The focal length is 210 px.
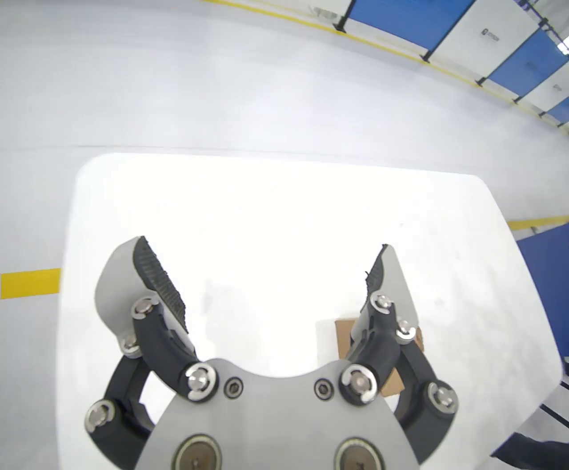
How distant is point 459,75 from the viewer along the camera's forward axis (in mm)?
2972

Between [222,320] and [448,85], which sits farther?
[448,85]

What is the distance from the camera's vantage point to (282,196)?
37.4 centimetres

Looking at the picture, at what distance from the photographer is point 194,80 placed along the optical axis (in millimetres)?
1340

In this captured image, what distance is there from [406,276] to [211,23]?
7.610 ft

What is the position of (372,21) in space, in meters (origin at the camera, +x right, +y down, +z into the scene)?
(1.079, -2.460, 2.206)

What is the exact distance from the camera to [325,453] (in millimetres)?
46

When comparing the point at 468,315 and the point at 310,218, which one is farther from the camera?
the point at 468,315

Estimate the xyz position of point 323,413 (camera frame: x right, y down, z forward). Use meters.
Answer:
(0.012, 0.044, 0.052)

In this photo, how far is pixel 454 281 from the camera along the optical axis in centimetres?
43.3

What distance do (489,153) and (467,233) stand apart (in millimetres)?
2878

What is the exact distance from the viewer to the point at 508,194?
2.102m

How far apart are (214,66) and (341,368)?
1918 millimetres

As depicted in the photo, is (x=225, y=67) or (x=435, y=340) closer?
(x=435, y=340)

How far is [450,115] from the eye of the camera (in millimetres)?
2318

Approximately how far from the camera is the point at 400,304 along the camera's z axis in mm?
87

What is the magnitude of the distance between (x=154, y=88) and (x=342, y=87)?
150.8 cm

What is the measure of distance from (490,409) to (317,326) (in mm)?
389

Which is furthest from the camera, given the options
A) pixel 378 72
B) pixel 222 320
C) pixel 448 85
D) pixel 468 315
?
pixel 448 85

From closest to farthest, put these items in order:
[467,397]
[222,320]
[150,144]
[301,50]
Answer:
[222,320]
[467,397]
[150,144]
[301,50]

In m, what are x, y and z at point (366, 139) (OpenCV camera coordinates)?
(0.715, -0.795, 1.661)

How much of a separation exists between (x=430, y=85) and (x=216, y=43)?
8.418 feet

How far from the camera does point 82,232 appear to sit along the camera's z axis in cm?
26.1
